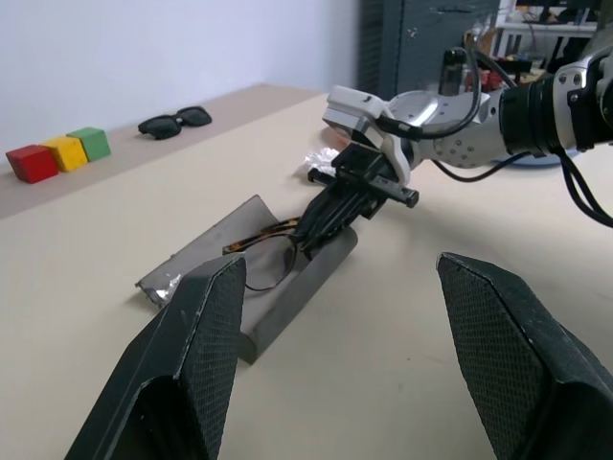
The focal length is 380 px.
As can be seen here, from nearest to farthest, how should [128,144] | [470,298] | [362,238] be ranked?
[470,298] < [362,238] < [128,144]

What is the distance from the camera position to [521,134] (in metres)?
0.297

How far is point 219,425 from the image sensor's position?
7.4cm

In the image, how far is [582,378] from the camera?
5.7cm

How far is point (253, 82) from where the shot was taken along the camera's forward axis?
935mm

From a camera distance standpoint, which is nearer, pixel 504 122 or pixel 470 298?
pixel 470 298

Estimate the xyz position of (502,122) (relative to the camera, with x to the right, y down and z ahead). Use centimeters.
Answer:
(15.9, -9.1, 30.2)

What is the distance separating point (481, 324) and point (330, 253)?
0.815ft

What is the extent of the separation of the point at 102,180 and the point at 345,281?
386 millimetres

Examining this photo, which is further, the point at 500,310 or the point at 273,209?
the point at 273,209

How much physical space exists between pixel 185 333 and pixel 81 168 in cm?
59.1

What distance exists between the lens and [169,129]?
656mm

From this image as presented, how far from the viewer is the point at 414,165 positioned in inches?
13.96

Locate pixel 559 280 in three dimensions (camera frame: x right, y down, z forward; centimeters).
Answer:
(21.7, 4.0, 31.9)

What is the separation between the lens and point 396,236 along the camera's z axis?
379 millimetres

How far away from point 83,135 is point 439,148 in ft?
1.673

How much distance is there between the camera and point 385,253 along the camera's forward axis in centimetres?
35.6

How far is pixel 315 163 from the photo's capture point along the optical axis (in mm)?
482

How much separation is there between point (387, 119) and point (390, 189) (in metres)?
0.057

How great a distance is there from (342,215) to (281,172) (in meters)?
0.218

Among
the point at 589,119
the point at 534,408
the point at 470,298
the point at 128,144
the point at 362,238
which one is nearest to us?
the point at 534,408

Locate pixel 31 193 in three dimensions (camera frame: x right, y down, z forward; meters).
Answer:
(-0.362, -0.054, 0.491)
